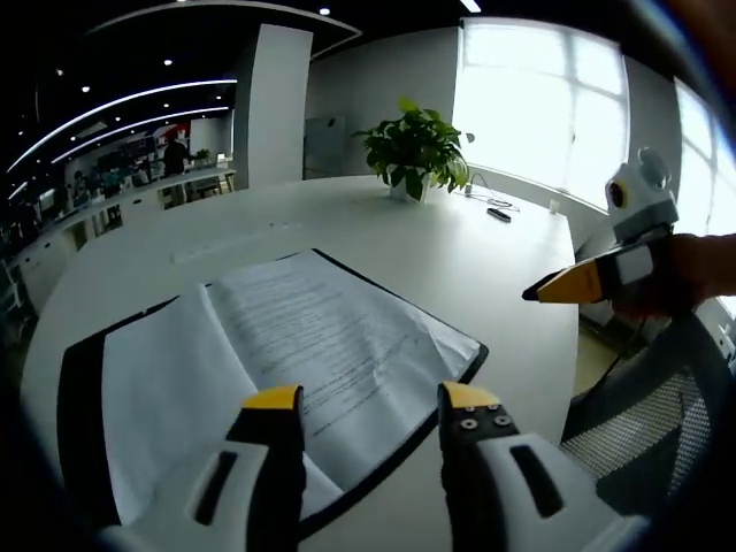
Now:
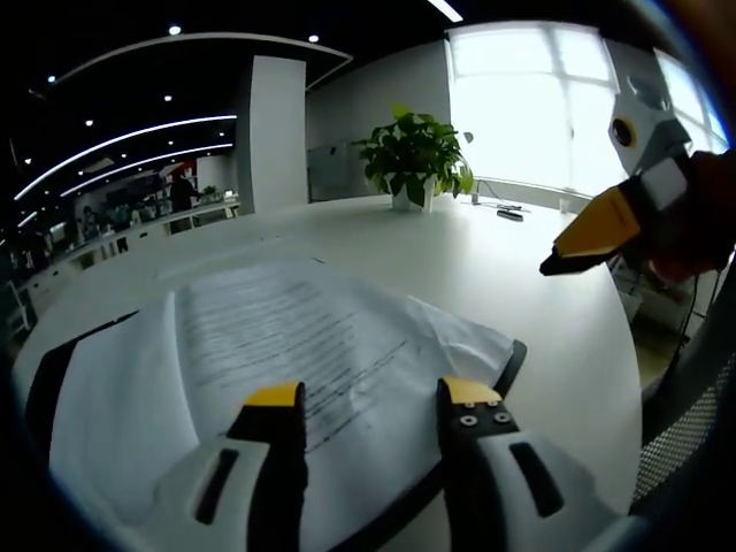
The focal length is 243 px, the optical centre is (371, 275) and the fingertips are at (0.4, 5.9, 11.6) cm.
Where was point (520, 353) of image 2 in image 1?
[483, 354]
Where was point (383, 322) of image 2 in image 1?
[389, 321]
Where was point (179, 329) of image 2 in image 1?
[225, 327]
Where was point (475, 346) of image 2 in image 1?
[455, 343]
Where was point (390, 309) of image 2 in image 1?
[394, 311]
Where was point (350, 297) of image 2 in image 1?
[363, 299]
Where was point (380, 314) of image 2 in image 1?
[386, 315]
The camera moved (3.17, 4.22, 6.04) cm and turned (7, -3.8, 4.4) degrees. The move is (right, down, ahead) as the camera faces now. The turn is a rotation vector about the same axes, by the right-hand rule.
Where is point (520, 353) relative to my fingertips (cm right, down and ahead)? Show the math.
Same point in image 1: (483, 354)
Lens distortion: large, but it mostly cancels out here
With the camera's turn undone = (483, 354) rotated by (-7, 3.8, -4.4) degrees = (517, 381)
Parallax in y = 381 - 353 = 28 px
Pixels from centre = 381 - 275 = 106 px
Depth = (focal length * move down - pixels from centre * move ahead) / parallax = (243 * 4.22 - 106 * 6.04) / 28 = (1025.46 - 640.24) / 28 = 385.22 / 28 = 13.8 cm
Right of the camera: about 10.2 cm
Down from the camera: about 5.4 cm
Offset = (right, down, depth) - fingertips = (10.2, 5.4, 13.8) - (0.4, 5.9, 11.6) = (9.8, -0.5, 2.2) cm
Is that point where the fingertips would close? no
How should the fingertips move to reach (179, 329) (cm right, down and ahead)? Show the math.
Same point in image 1: (225, 327)
Lens distortion: too large to triangulate
Depth by eye: about 15.6 cm
Right of the camera: about -16.4 cm
Down from the camera: about 4.6 cm
Offset = (right, down, depth) - fingertips = (-16.4, 4.6, 15.6) - (0.4, 5.9, 11.6) = (-16.8, -1.3, 4.0) cm
Is that point where the fingertips would close? no
